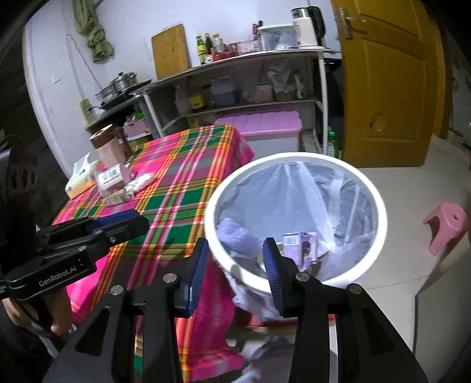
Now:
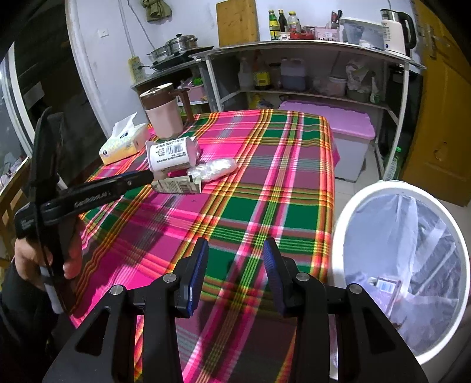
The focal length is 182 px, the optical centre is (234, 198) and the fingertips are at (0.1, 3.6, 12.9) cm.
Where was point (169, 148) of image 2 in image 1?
[109, 172]
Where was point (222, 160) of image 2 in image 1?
[145, 174]
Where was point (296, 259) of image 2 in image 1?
[184, 222]
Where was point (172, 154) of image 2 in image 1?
[112, 176]
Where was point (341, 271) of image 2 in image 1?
[210, 221]
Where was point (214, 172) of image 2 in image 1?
[140, 184]
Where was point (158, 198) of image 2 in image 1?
[109, 210]
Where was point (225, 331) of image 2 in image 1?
[142, 273]
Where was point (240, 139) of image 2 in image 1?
[162, 158]
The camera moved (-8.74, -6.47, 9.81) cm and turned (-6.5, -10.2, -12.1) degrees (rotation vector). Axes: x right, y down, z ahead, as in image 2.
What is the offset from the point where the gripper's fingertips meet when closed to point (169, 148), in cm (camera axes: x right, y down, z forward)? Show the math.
In image 1: (109, 172)
Lens distortion: too large to triangulate
Estimated depth ≈ 23.7 cm
Right of the camera ≈ -9.1 cm
Down from the camera ≈ -7.0 cm
From the fingertips = (right, down, depth) − fingertips = (-9.1, -7.0, 23.7) − (0.1, 3.6, 12.9) = (-9.2, -10.6, 10.8) cm
Between the fingers? no
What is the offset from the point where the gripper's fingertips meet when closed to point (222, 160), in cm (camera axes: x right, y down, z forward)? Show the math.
In image 1: (145, 174)
Lens distortion: too large to triangulate
Estimated depth ≈ 25.9 cm
Right of the camera = (x − centre x) × depth / focal length = (222 − 234) × 25.9 / 182 = -1.7 cm
Down from the camera = (y − centre y) × depth / focal length = (160 − 198) × 25.9 / 182 = -5.4 cm
From the fingertips = (right, down, depth) − fingertips = (-1.7, -5.4, 25.9) − (0.1, 3.6, 12.9) = (-1.8, -9.0, 13.0) cm
Between the fingers? no
